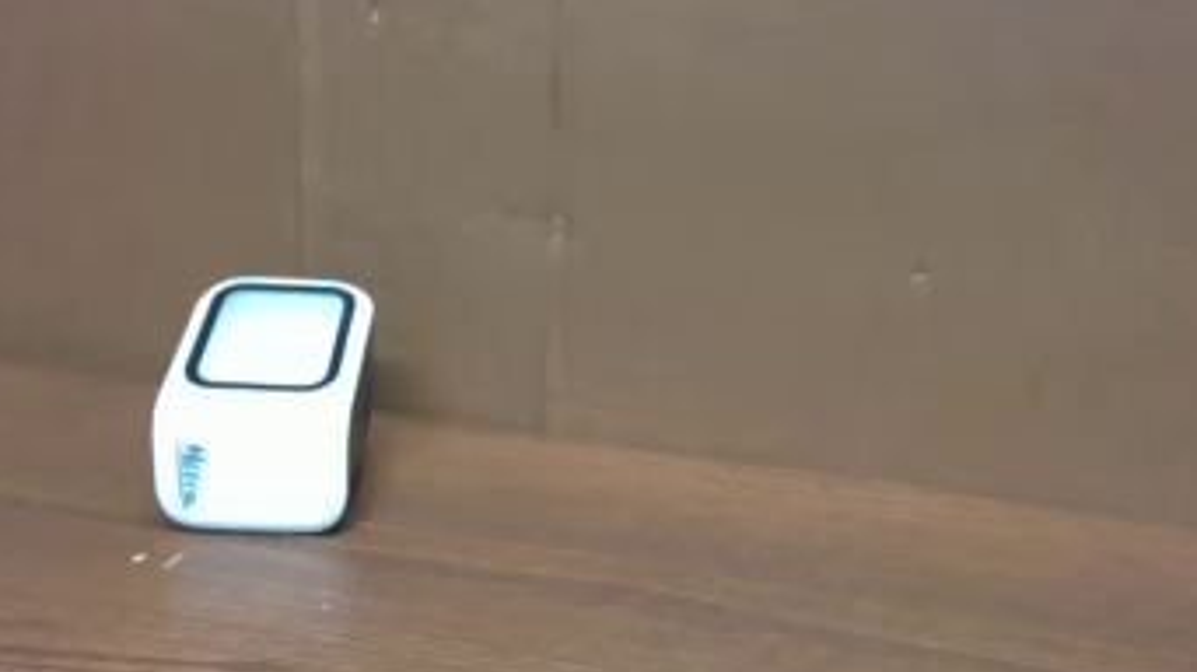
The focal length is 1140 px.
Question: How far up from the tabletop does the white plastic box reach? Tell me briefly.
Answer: As it sits, the white plastic box is 0.089 m tall.

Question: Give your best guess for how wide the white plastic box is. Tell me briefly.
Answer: Measured across, the white plastic box comes to 0.093 m.

